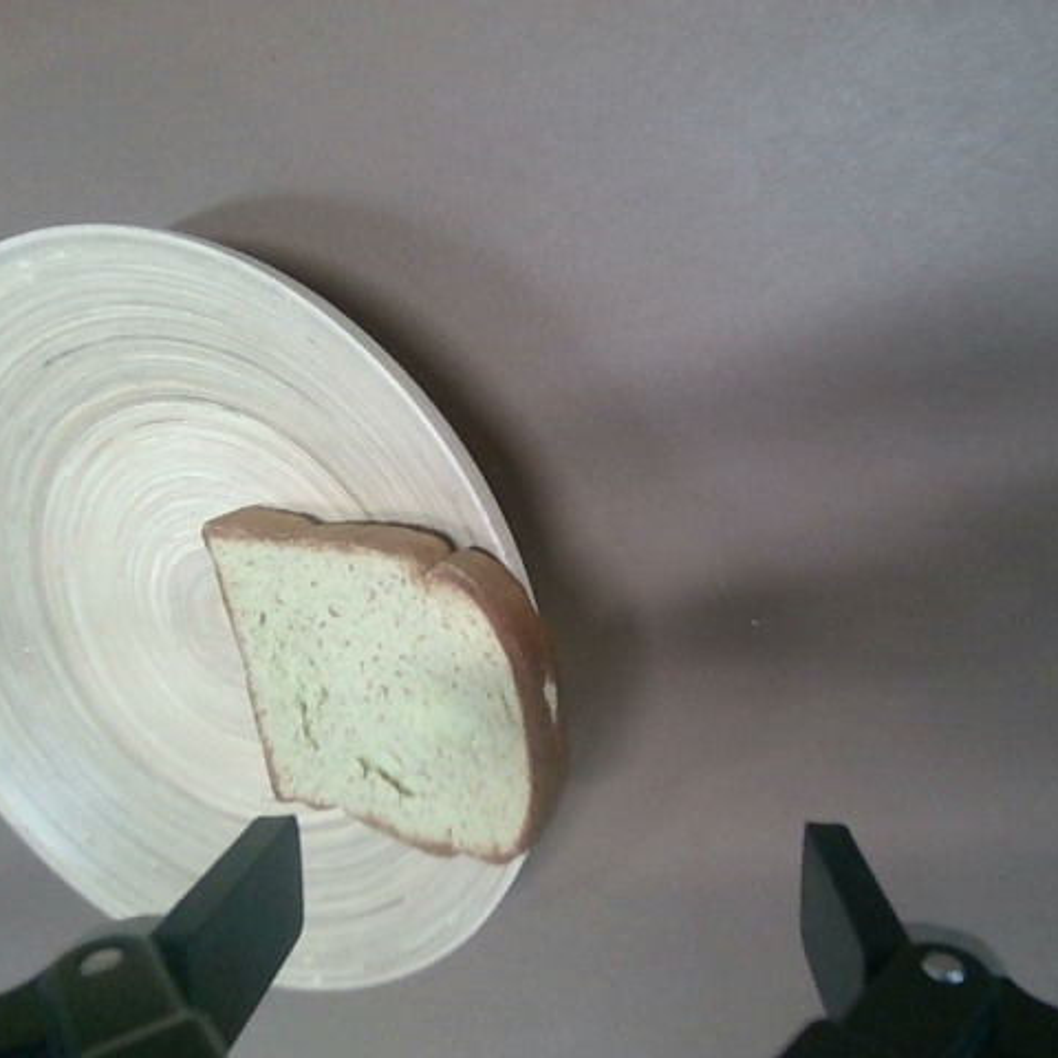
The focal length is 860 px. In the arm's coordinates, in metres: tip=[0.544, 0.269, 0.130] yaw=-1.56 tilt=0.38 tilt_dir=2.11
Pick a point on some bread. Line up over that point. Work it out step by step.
Bread: at (397, 651)
Spot straight below the gripper: (709, 598)
Offset right in the image ≈ -0.091 m
Offset up in the image ≈ -0.011 m
Image right, in the arm's axes = (cos(yaw), sin(yaw)) = (cos(-1.56), sin(-1.56)) = (0.011, -1.000)
Image up, in the arm's axes = (-sin(yaw), cos(yaw)) = (1.000, 0.011)
Move = offset right · image right + offset up · image up = -0.091 · (0.011, -1.000) + (-0.011) · (1.000, 0.011) = (-0.012, 0.091) m
Goal = tip + move = (0.544, 0.269) + (-0.012, 0.091) = (0.532, 0.360) m
Length of the move = √((-0.012)² + 0.091²) = 0.092 m
Lined up already (within 0.02 m)? 0.092 ≥ 0.02, so no
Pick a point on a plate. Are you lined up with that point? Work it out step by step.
Plate: at (117, 386)
Spot straight below the gripper: (709, 598)
Offset right in the image ≈ -0.217 m
Offset up in the image ≈ 0.066 m
Image right, in the arm's axes = (cos(yaw), sin(yaw)) = (cos(-1.56), sin(-1.56)) = (0.011, -1.000)
Image up, in the arm's axes = (-sin(yaw), cos(yaw)) = (1.000, 0.011)
Move = offset right · image right + offset up · image up = -0.217 · (0.011, -1.000) + 0.066 · (1.000, 0.011) = (0.064, 0.218) m
Goal = tip + move = (0.544, 0.269) + (0.064, 0.218) = (0.608, 0.487) m
Length of the move = √(0.064² + 0.218²) = 0.227 m
Lined up (within 0.02 m)? 0.227 ≥ 0.02, so no
